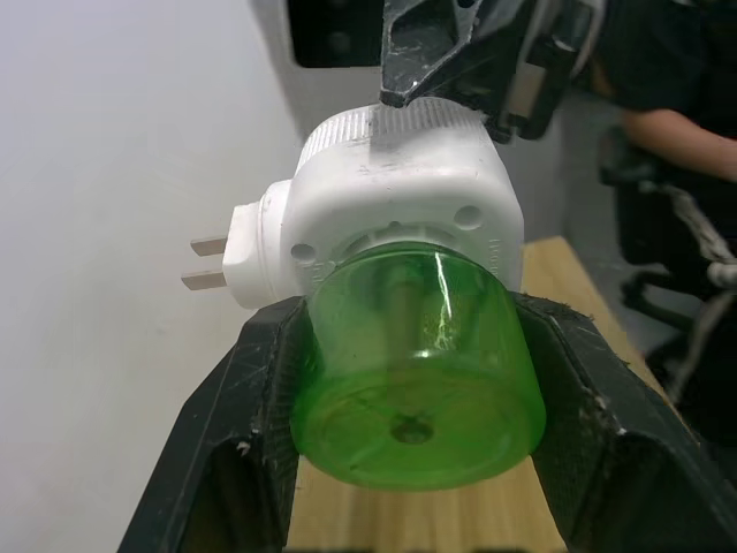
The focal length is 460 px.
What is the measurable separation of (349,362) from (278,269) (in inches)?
1.68

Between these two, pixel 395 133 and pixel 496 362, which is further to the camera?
pixel 395 133

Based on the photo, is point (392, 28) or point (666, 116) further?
point (666, 116)

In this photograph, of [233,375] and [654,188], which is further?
[654,188]

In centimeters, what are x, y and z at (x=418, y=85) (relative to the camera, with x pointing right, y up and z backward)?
(0.9, 3.5, -8.5)

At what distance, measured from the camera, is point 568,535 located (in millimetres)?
68

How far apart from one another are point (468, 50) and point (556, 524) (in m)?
0.09

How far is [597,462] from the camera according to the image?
0.200 ft

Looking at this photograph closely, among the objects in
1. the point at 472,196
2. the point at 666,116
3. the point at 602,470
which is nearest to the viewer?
the point at 602,470

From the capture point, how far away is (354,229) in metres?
0.10

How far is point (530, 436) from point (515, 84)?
89mm

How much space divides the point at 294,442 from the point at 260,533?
0.047ft

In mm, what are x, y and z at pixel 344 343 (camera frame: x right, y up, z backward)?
(-4, -11, -74)

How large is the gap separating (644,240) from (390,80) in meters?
1.00

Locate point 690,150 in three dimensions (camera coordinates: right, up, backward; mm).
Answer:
(578, 225, -816)

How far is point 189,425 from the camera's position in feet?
0.20

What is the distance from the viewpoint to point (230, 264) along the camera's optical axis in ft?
0.36

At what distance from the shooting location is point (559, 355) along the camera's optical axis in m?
0.07

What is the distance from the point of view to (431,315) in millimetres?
74

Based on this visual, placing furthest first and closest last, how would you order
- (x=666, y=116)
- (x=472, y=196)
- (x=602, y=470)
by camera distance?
1. (x=666, y=116)
2. (x=472, y=196)
3. (x=602, y=470)

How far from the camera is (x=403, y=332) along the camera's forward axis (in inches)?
2.83

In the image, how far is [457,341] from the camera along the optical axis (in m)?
0.07

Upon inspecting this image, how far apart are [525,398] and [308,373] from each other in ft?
0.12
